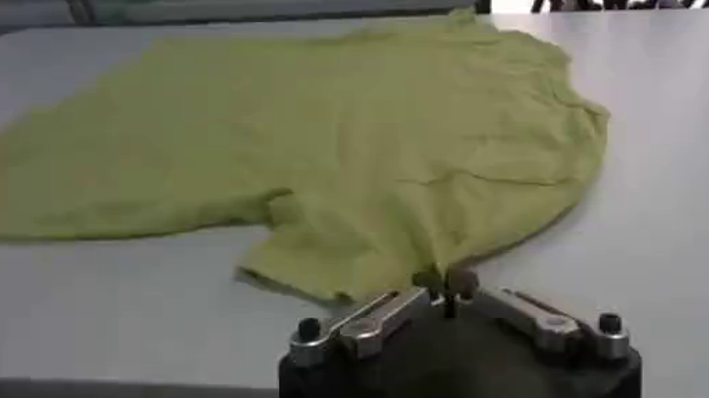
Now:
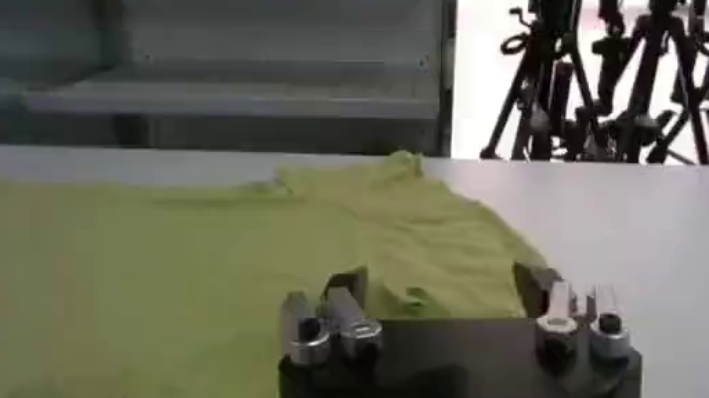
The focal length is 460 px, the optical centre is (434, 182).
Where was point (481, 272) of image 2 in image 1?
[523, 64]
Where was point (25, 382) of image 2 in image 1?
[272, 110]
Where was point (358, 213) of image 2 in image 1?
[434, 43]
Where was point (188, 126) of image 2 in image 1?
hidden
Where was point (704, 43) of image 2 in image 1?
out of view
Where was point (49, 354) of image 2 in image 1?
[276, 102]
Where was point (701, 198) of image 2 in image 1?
[689, 25]
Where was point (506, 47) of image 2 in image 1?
out of view
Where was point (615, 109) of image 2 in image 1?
out of view
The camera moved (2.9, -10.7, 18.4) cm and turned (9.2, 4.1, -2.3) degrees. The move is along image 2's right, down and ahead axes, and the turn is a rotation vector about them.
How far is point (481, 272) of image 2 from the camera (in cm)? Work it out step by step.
Match in image 1: (523, 64)
Lens distortion: small
With the camera's turn undone = (523, 64) rotated by (-9.2, -4.1, 2.3) degrees = (490, 144)
Parallax in y = 144 - 272 = -128 px
Pixels from centre = 144 - 182 = -38 px
Depth = (focal length * move down - pixels from centre * move ahead) / parallax = (460 * (-10.7) - (-38) * 18.4) / (-128) = (-4922 - (-699.2)) / (-128) = -4222.8 / (-128) = 33.0 cm
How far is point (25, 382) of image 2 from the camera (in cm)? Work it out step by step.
Match in image 1: (272, 110)
Lens distortion: small
With the camera's turn undone = (272, 110) rotated by (-9.2, -4.1, 2.3) degrees = (238, 176)
Parallax in x = 238 - 25 = 213 px
Pixels from centre = 238 - 434 = -196 px
Depth = (focal length * move right - pixels from centre * move ahead) / parallax = (460 * 2.9 - (-196) * 18.4) / 213 = (1334 - (-3606.4)) / 213 = 4940.4 / 213 = 23.2 cm
